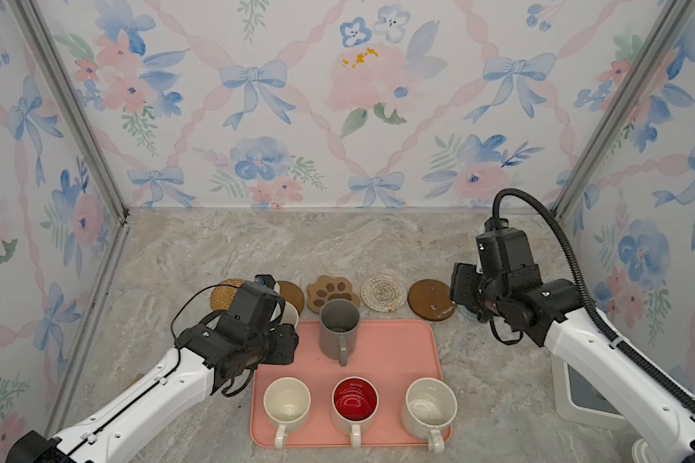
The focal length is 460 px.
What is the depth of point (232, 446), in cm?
85.2
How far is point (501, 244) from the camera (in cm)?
62.2
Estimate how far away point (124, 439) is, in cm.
45.8
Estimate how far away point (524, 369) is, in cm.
94.7
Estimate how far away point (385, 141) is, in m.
1.10
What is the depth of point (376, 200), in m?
1.25
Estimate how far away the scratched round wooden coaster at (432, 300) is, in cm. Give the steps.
Endpoints: (414, 282), (449, 317)
Physical size ≈ 11.3 cm
Size in pixels = √((449 − 414)² + (317 − 282)²) = 49 px
Distance from the camera = focal length × physical size ÷ size in pixels = 460 × 11.3 ÷ 49 = 106.1 cm
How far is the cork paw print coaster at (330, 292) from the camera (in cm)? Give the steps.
Endpoints: (307, 298), (353, 286)
Physical size ≈ 11.0 cm
Size in pixels = √((353 − 307)² + (298 − 286)²) = 48 px
Distance from the camera = focal length × physical size ÷ size in pixels = 460 × 11.0 ÷ 48 = 105.4 cm
